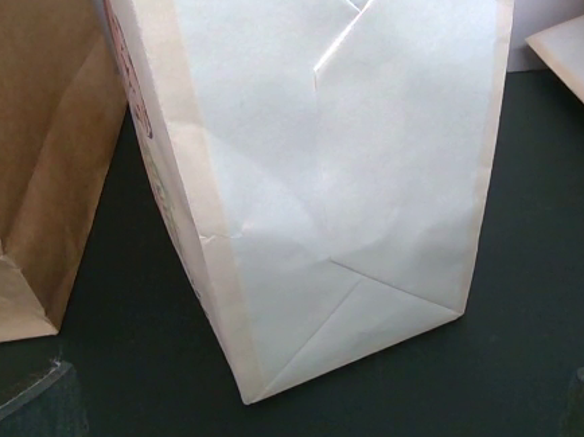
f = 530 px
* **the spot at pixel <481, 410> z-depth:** 21.1 cm
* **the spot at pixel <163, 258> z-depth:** 30.7 cm
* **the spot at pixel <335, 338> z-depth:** 21.4 cm
